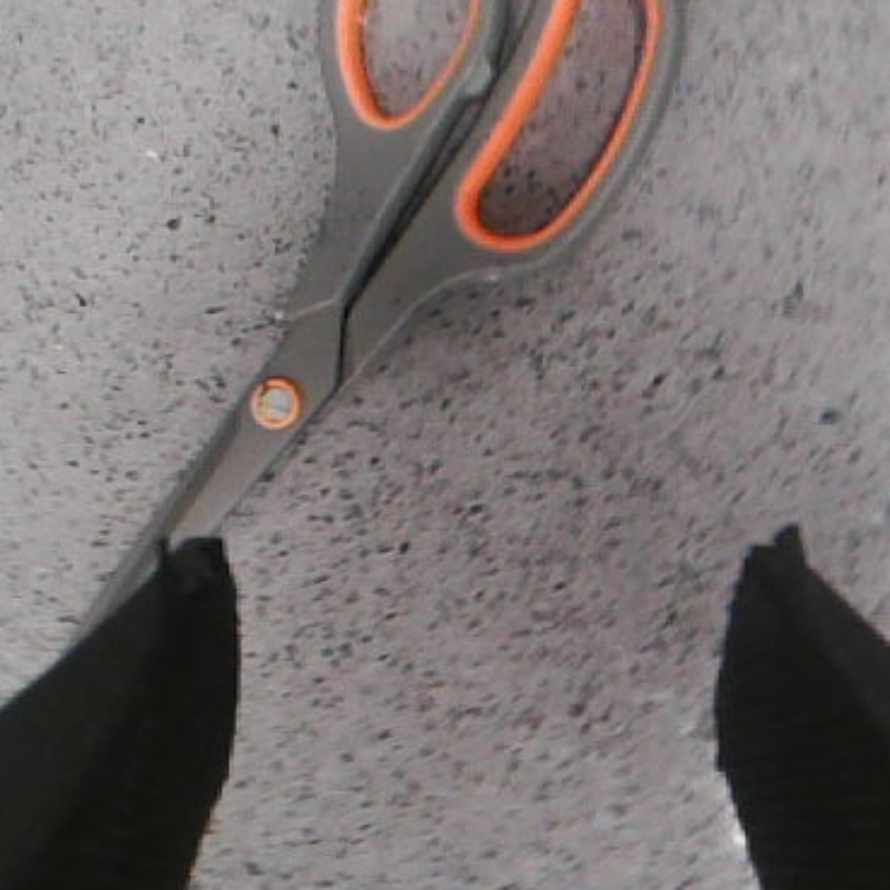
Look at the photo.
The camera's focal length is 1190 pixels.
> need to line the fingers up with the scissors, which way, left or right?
left
